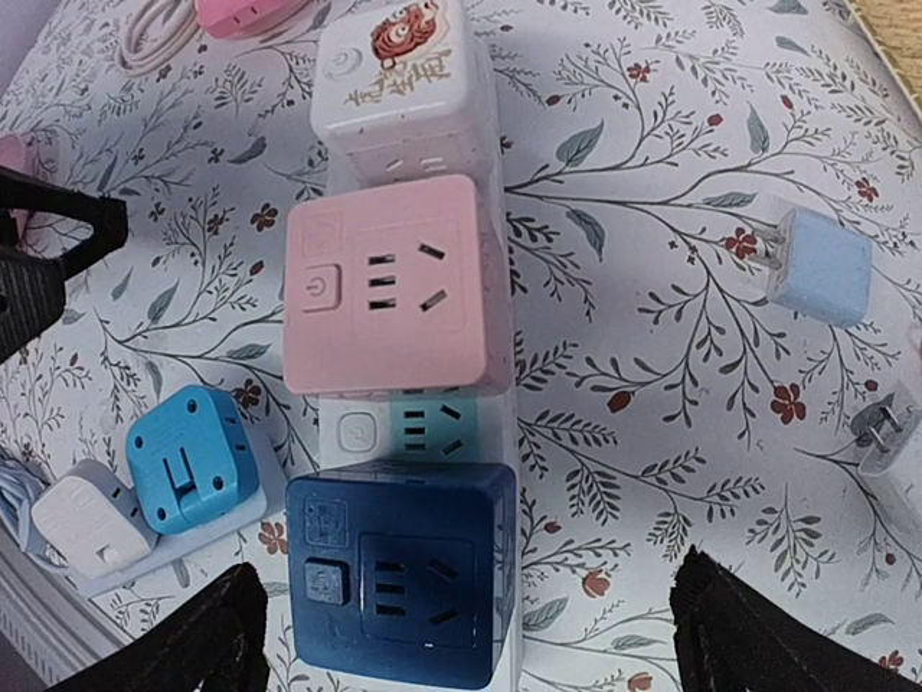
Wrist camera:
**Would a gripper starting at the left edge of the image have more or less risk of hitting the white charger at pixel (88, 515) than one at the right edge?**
More

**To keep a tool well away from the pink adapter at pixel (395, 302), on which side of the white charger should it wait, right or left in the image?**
Left

